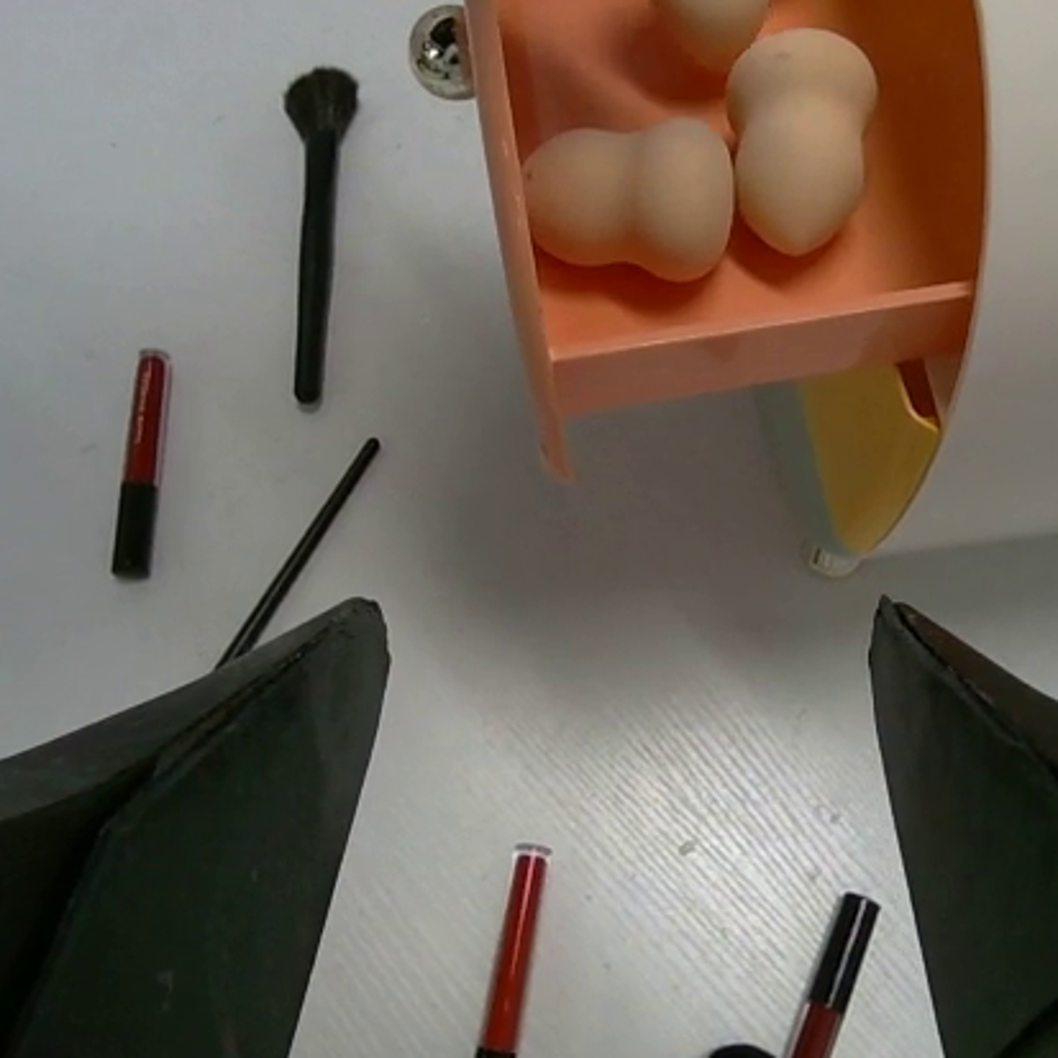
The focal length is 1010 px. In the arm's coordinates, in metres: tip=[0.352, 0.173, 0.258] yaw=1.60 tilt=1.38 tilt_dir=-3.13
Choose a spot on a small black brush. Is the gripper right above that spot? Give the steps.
Small black brush: pixel (318, 101)
Spot straight below the gripper: (605, 872)
Gap right in the image ≈ -0.156 m
Gap up in the image ≈ 0.357 m
Image right, in the arm's axes = (cos(yaw), sin(yaw)) = (cos(1.60), sin(1.60)) = (-0.029, 1.000)
Image up, in the arm's axes = (-sin(yaw), cos(yaw)) = (-1.000, -0.029)
Move = gap right × image right + gap up × image up = -0.156 × (-0.029, 1.000) + 0.357 × (-1.000, -0.029) = (-0.352, -0.166) m
Target = tip + move = (0.352, 0.173) + (-0.352, -0.166) = (0.000, 0.007) m
Length of the move = √((-0.352)² + (-0.166)²) = 0.389 m
Lined up (within 0.02 m)? 0.389 ≥ 0.02, so no
